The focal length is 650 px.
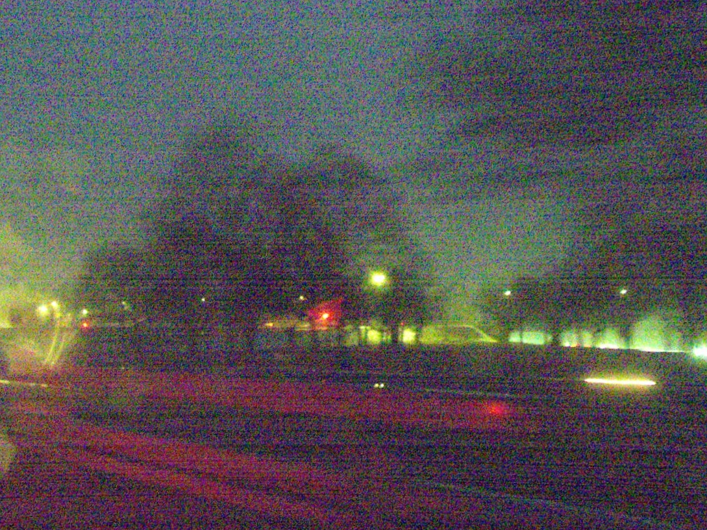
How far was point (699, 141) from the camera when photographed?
308 inches

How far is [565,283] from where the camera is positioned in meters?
59.6

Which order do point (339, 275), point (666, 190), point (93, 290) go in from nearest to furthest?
point (666, 190), point (339, 275), point (93, 290)

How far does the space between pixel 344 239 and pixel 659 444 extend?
1218 inches

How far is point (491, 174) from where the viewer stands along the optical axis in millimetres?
9607

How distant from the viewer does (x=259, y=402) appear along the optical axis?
48.1 ft

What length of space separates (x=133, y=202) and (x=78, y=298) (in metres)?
19.7

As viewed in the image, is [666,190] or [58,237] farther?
[58,237]

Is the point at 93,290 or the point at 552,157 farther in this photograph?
the point at 93,290

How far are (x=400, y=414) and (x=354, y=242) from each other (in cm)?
2492

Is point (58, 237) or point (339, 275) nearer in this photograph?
point (339, 275)

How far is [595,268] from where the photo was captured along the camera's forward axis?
192ft

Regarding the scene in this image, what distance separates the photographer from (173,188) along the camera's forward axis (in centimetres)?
3524

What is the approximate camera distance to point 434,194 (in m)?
9.04

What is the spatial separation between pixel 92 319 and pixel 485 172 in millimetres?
56981

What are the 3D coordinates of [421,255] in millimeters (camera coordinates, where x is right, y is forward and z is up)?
(4013, 40416, 505)

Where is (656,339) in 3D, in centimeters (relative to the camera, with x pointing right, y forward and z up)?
(336, 782, -84)

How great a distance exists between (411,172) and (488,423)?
4.95 metres

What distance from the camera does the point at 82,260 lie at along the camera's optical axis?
63.1 meters

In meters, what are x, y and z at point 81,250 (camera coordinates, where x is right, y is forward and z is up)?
(-27.73, 63.35, 1.62)

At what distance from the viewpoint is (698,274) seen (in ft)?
25.8

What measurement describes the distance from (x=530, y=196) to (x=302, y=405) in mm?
7573

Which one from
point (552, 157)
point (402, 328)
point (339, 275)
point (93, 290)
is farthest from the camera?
point (402, 328)
